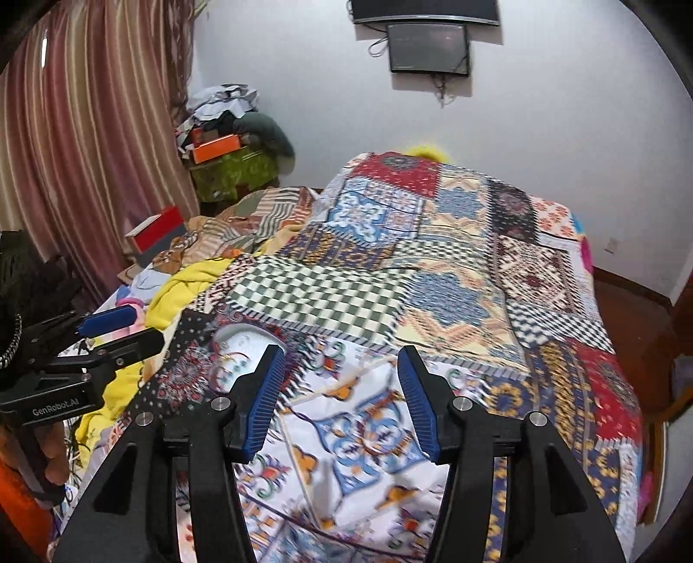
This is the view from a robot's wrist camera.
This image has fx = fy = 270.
Of the pair the spot at (297, 86) and the spot at (294, 372), the one farther out is the spot at (297, 86).
The spot at (361, 508) appears at a camera distance of 0.18 m.
Compared with the spot at (409, 499), the spot at (178, 87) is farther from the lens by 1.14 m.
